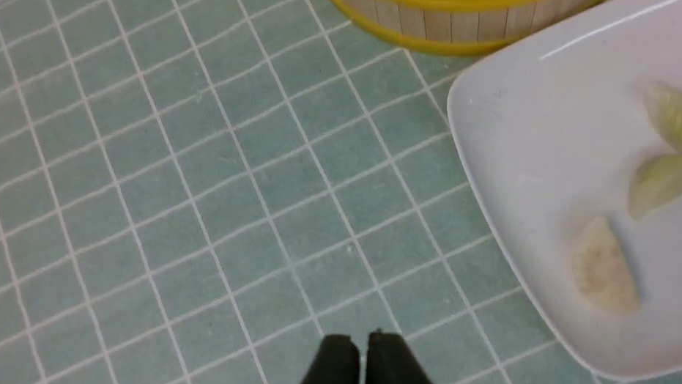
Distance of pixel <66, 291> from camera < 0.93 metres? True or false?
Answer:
True.
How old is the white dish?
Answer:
The photo can't show how old the dish is.
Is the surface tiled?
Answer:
Yes, it has a tile pattern.
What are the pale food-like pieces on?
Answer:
They are on the white dish at the right.
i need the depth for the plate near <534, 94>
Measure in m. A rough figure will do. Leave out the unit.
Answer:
0.45
